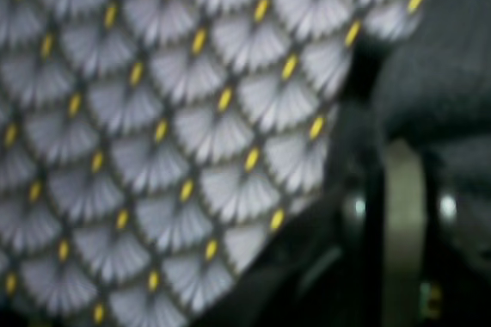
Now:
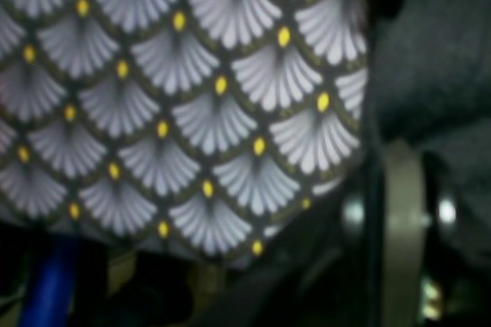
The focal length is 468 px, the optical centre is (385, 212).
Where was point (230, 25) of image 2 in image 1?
[203, 140]
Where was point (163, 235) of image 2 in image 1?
[97, 319]
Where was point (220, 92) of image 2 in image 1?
[182, 195]
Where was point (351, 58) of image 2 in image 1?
[304, 185]
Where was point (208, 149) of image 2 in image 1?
[160, 243]
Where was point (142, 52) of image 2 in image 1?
[118, 149]
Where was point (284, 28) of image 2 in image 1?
[250, 151]
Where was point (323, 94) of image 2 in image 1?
[275, 211]
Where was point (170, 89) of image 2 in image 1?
[136, 184]
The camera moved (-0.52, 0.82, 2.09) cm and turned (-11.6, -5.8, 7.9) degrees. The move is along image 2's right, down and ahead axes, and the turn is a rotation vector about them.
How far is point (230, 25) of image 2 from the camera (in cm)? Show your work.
In image 1: (203, 140)
Lens distortion: small
Corrected for the turn = (203, 140) rotated by (11.6, 5.8, -7.9) degrees = (234, 67)
Disparity in y = 67 - 25 = 42 px
Pixels from centre = 67 - 212 = -145 px
Depth = (focal length * move down - pixels from centre * move ahead) / disparity = (468 * 0.82 - (-145) * 2.09) / 42 = (383.76 - (-303.05)) / 42 = 686.81 / 42 = 16.4 cm
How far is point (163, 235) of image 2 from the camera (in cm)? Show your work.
In image 1: (97, 319)
Lens distortion: small
Corrected for the turn = (97, 319) rotated by (11.6, 5.8, -7.9) degrees = (176, 252)
Disparity in y = 252 - 235 = 17 px
Pixels from centre = 252 - 212 = 40 px
Depth = (focal length * move down - pixels from centre * move ahead) / disparity = (468 * 0.82 - 40 * 2.09) / 17 = (383.76 - 83.6) / 17 = 300.16 / 17 = 17.7 cm
